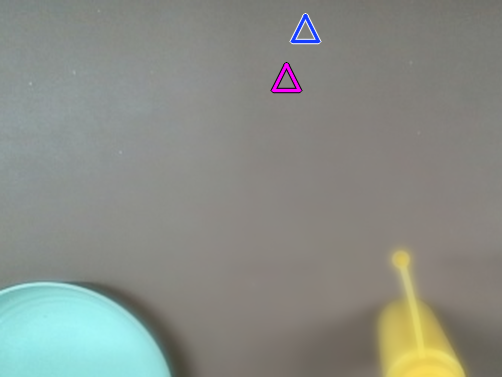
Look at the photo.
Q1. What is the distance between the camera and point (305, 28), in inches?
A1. 18.2 in

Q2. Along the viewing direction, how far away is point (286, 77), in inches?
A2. 18.3 in

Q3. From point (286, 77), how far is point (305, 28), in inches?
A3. 1.6 in

